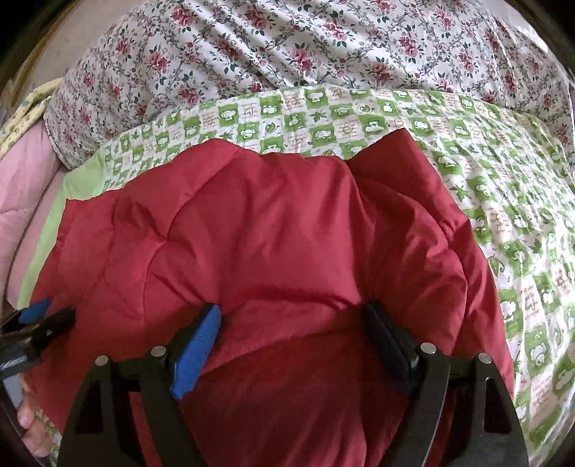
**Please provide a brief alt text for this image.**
Red fabric item on patterned cloths, with gripper

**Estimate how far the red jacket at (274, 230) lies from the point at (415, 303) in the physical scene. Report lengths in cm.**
They're about 7.9 cm apart.

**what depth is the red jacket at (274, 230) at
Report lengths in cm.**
11.3 cm or so.

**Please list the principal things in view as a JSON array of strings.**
["red fabric item", "green and white patterned cloth", "white floral cloth", "pink fabric", "black gripper fingers"]

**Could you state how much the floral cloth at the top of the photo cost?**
The cost of the floral cloth cannot be determined from the photo.

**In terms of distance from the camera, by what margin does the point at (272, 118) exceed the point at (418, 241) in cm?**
by 23.3 cm

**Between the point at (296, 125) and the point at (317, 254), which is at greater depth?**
The point at (296, 125) is the farther one.

